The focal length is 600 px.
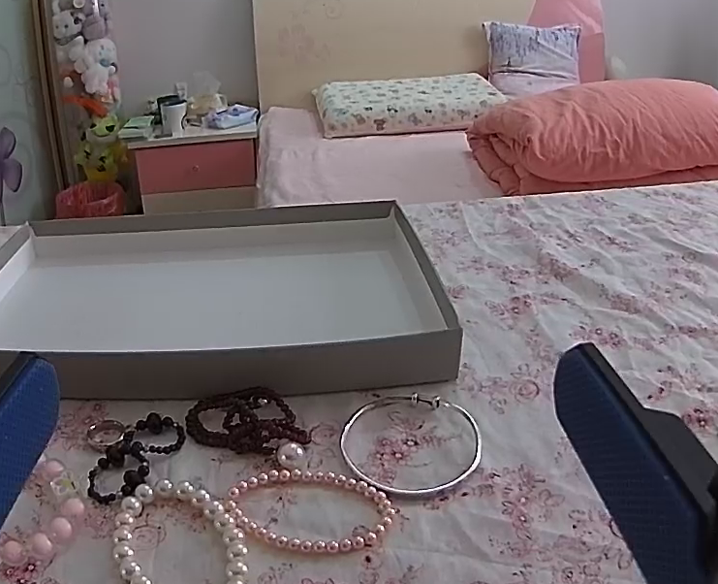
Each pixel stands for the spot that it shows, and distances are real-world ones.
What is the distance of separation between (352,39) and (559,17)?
2.932 feet

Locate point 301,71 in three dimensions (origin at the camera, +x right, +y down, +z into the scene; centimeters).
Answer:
(-21.4, -83.9, 217.1)

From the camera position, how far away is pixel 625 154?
3.981 ft

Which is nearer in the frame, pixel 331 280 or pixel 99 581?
pixel 99 581

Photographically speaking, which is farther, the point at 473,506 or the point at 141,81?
the point at 141,81

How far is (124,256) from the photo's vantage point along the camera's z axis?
0.475 metres

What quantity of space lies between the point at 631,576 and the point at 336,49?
2.216m

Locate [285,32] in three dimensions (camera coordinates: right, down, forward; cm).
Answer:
(-27.3, -97.5, 210.1)

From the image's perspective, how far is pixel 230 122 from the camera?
206.2cm

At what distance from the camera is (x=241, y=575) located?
219 millimetres

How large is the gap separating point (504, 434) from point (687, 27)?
2907 mm

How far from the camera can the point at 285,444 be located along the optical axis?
0.288 metres

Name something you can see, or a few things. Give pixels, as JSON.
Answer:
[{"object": "pink pearl bracelet", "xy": [317, 511]}]

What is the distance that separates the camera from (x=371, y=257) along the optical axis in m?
0.474

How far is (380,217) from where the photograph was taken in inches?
19.59

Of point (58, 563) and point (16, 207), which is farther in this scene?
point (16, 207)

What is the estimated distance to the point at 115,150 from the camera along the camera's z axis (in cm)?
206.0

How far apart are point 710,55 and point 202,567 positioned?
3.164 meters
